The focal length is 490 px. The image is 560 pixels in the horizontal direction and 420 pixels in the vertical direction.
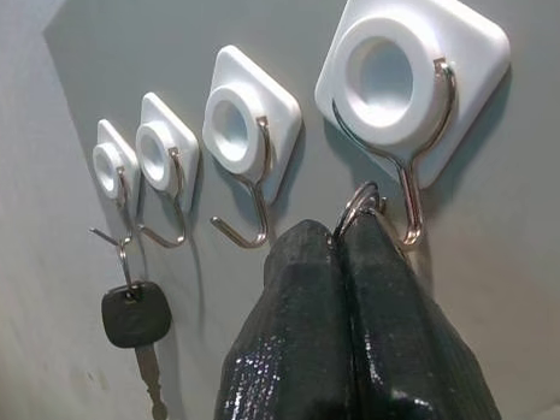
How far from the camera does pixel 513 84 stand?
91mm

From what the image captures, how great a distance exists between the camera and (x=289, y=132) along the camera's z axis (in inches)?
5.54

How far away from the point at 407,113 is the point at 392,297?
0.161ft

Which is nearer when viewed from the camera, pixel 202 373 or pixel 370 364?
pixel 370 364

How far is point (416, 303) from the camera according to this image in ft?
0.224

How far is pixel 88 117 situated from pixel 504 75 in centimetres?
23.1

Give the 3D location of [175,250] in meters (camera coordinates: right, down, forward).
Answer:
(-0.048, 0.019, 0.229)

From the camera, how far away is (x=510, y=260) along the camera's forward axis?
10.0cm

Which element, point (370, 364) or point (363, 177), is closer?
point (370, 364)

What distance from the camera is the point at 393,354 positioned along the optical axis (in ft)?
0.200

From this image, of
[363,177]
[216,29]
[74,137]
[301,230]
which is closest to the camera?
[301,230]

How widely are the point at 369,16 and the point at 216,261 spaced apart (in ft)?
0.401

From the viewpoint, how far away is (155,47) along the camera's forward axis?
18.8 centimetres

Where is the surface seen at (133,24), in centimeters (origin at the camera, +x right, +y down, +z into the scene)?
(-5.9, -7.5, 19.9)

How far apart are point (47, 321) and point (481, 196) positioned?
52.9cm

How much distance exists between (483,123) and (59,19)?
243 mm

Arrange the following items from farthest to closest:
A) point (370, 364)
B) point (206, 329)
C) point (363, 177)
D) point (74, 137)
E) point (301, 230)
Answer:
point (74, 137) > point (206, 329) > point (363, 177) > point (301, 230) > point (370, 364)

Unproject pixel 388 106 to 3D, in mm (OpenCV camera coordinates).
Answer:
(25, -23, 110)

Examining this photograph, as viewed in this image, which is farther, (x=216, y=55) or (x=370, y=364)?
(x=216, y=55)

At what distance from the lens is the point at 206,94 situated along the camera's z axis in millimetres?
171

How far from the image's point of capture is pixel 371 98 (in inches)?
4.45

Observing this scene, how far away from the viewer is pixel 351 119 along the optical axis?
115mm

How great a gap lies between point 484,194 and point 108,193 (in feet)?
0.662
